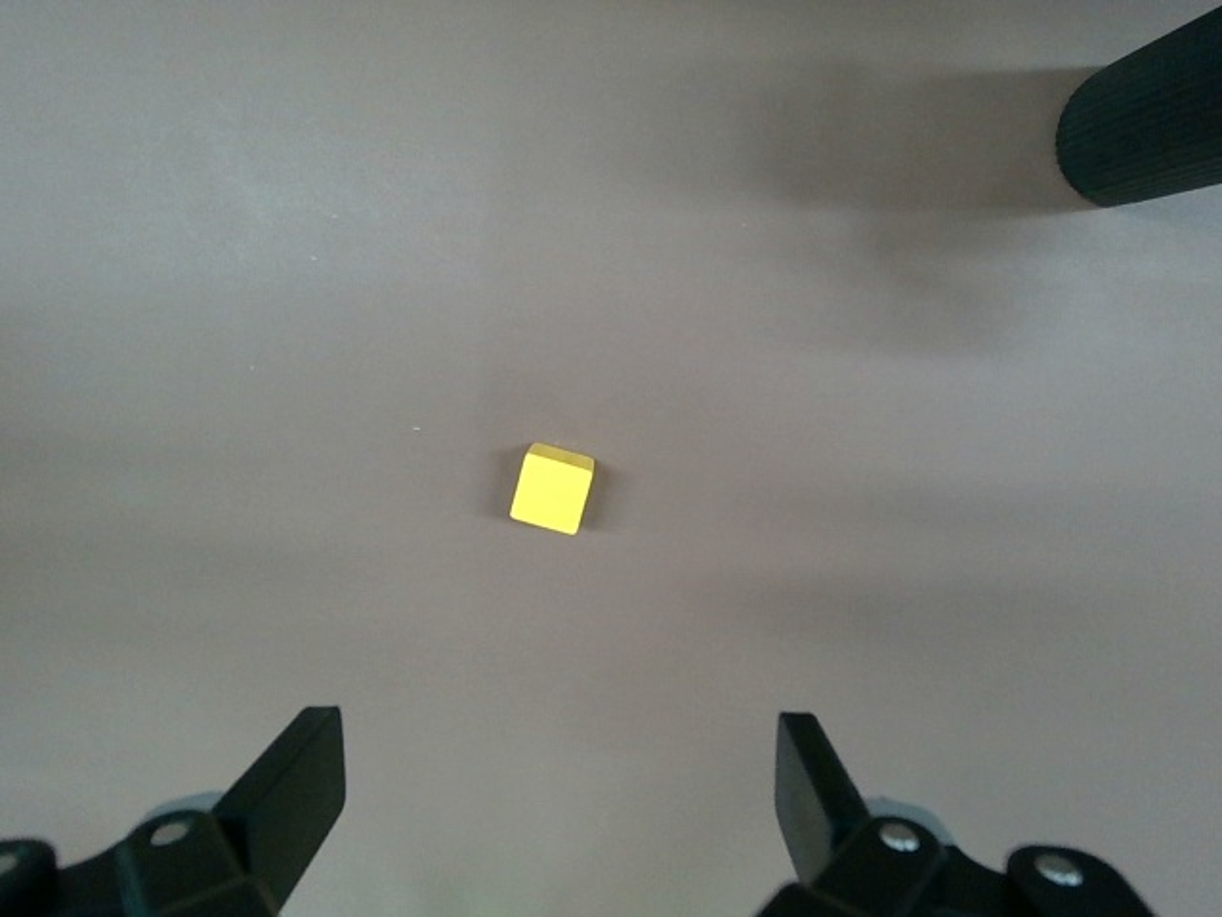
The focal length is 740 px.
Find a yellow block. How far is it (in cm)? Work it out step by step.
Pixel: (554, 486)
Edges: (542, 525), (563, 450)
Span in pixels = √((563 - 542)² + (525 - 450)²) = 78 px
Real span ≈ 5.6 cm
Distance from the camera = focal length × real span / span in pixels = 740 × 5.6 / 78 = 53.1 cm
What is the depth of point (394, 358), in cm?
55.5
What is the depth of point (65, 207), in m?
0.534
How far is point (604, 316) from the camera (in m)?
0.548
